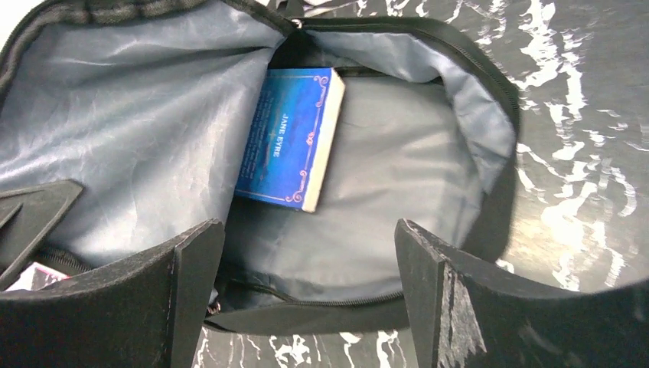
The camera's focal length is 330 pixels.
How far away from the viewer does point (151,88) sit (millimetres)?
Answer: Point (151,88) is at a depth of 266 mm.
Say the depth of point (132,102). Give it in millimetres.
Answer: From where the picture was taken, point (132,102) is about 260 mm away.
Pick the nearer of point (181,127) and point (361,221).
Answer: Between point (361,221) and point (181,127), the nearer to the camera turns out to be point (181,127).
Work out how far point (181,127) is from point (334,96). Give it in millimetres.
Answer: A straight line from point (181,127) to point (334,96) would be 155 mm long.
